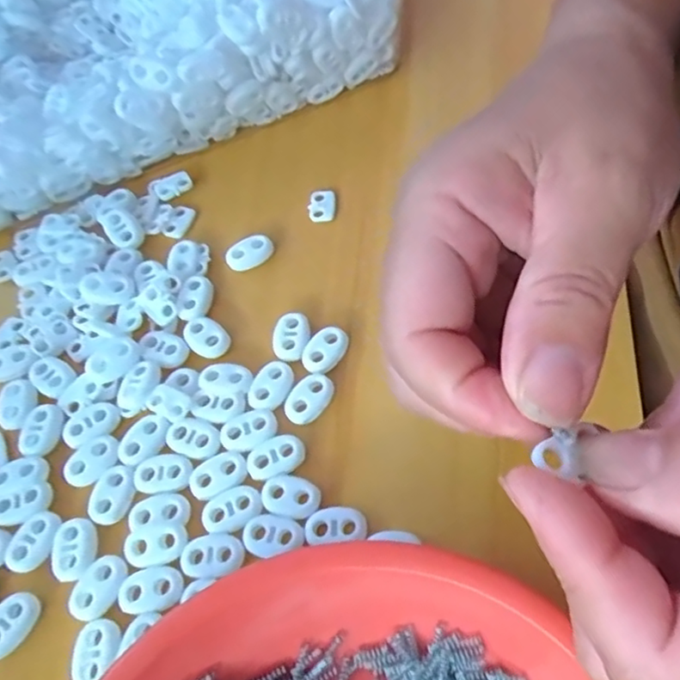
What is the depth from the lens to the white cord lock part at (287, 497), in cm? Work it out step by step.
Opposite edges: (261, 497), (321, 497)
True size across the view ≈ 2.2 cm
Apparent size = 321 - 261 = 60 px
Focal length ≈ 600 px
Depth = focal length × true size / apparent size = 600 × 2.2 / 60 = 22.0 cm
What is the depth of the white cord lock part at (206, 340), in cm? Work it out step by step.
Opposite edges: (189, 321), (223, 354)
True size across the view ≈ 2.1 cm
Apparent size = √((223 - 189)² + (354 - 321)²) = 47 px
Depth = focal length × true size / apparent size = 600 × 2.1 / 47 = 26.8 cm
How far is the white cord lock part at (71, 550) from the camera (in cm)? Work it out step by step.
Opposite edges: (74, 518), (74, 581)
True size across the view ≈ 2.3 cm
Apparent size = 581 - 518 = 63 px
Depth = focal length × true size / apparent size = 600 × 2.3 / 63 = 21.9 cm
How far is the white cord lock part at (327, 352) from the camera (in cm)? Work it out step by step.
Opposite edges: (342, 329), (307, 371)
True size across the view ≈ 2.3 cm
Apparent size = √((342 - 307)² + (371 - 329)²) = 55 px
Depth = focal length × true size / apparent size = 600 × 2.3 / 55 = 25.1 cm
